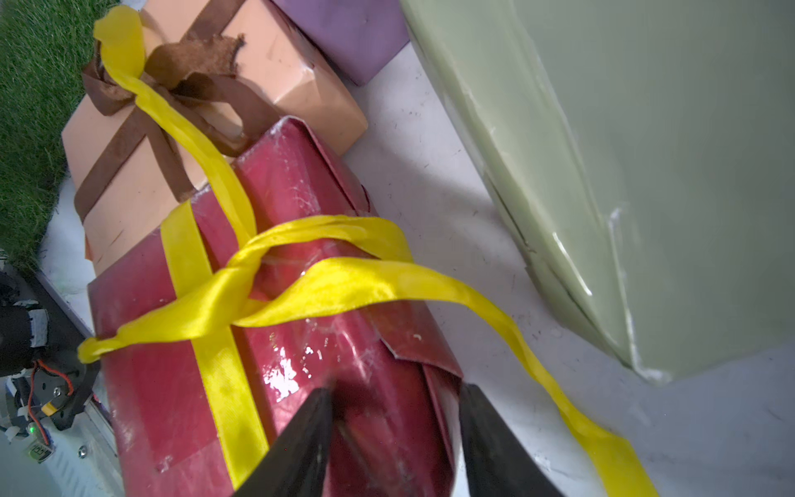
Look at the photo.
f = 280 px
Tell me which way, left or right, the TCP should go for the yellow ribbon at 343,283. Left
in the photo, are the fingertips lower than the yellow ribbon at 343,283 Yes
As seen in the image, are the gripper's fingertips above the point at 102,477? Yes
